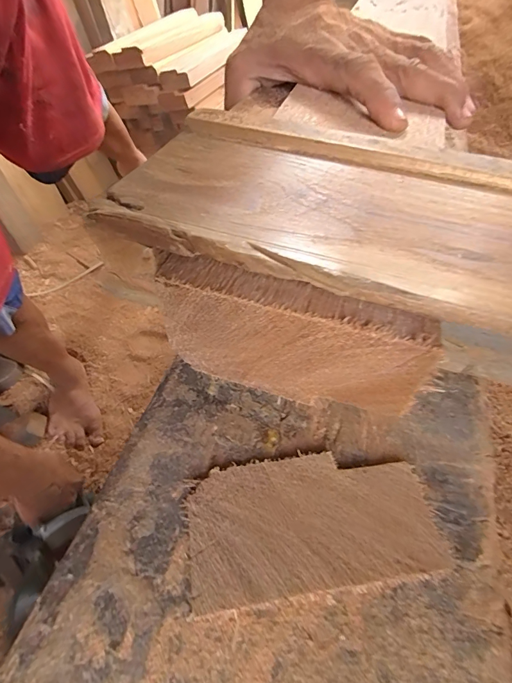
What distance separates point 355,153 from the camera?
182 millimetres

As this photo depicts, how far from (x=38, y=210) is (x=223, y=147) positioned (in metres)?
1.343

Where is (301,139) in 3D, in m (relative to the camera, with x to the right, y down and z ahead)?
(0.022, -0.100, 0.185)

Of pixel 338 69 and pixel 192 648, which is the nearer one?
pixel 192 648

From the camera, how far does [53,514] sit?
52.2 centimetres

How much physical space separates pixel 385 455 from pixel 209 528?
0.092 metres

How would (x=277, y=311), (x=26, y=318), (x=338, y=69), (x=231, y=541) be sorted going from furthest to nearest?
(x=26, y=318), (x=338, y=69), (x=231, y=541), (x=277, y=311)

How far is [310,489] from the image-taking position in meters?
0.171

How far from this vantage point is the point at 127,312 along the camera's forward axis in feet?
3.312

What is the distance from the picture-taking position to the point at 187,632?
0.142 meters

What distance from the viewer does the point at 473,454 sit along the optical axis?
188 mm

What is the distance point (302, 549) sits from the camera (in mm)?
155

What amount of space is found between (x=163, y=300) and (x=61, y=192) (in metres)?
1.505

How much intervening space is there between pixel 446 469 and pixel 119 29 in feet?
5.456

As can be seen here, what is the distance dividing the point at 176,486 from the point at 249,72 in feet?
0.928

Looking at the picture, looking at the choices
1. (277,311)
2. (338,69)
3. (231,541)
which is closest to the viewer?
(277,311)

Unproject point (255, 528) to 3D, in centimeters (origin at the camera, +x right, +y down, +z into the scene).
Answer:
(0.0, 7.9, 15.9)

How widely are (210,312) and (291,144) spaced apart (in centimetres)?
10.3

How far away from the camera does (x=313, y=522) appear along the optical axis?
161 mm

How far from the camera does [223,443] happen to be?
0.620ft

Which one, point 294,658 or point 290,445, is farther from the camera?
point 290,445

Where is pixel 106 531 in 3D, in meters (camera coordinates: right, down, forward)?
(-0.065, 0.082, 0.163)

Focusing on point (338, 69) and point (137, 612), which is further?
point (338, 69)
